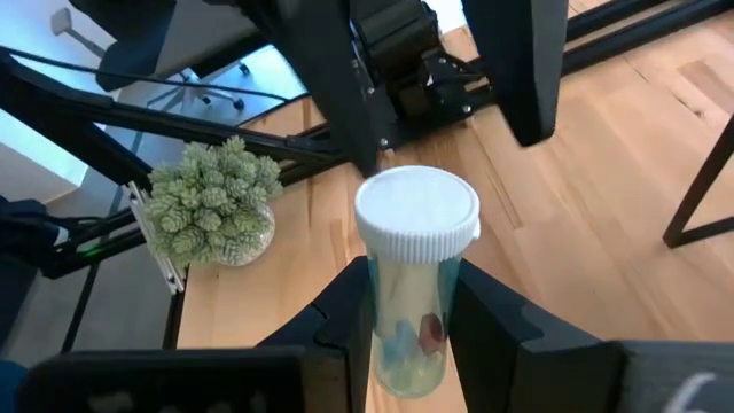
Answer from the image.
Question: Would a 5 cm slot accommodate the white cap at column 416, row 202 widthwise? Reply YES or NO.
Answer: YES

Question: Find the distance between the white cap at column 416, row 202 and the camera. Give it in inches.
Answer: 3.2

